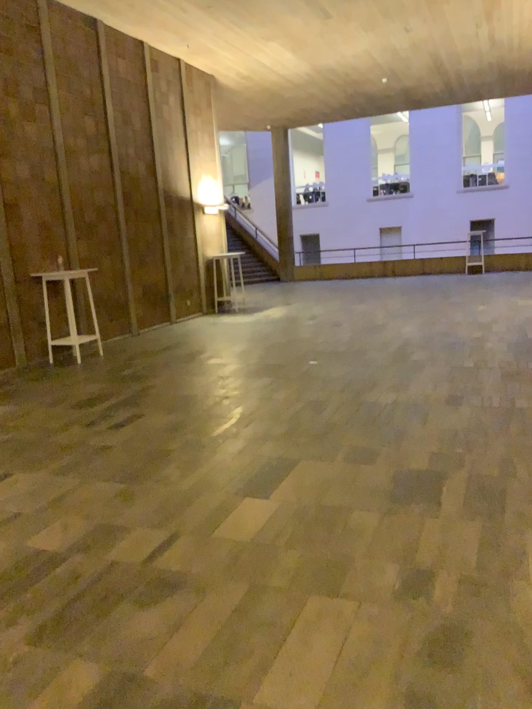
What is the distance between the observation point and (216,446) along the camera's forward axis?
13.6ft

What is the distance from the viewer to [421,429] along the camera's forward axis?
4160 millimetres

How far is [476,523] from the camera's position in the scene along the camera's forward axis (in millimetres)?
2834

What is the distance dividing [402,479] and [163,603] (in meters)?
1.58

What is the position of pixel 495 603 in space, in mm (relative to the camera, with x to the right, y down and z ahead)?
(868, 966, 2227)

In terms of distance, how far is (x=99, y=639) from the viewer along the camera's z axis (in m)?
2.18

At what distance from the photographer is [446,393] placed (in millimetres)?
4891

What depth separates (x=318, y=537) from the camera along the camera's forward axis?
2.80 metres

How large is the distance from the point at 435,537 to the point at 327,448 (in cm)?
127

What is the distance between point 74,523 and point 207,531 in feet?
2.46

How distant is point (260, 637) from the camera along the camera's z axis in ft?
7.00

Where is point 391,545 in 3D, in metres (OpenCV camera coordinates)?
(0.57, 0.90, 2.69)

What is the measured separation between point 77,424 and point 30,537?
1.94 m

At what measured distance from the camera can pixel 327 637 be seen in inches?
83.1

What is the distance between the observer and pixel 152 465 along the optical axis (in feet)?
12.7

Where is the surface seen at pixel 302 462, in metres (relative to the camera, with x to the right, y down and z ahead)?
(0.23, 0.73, 3.72)

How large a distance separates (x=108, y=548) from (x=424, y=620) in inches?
58.7
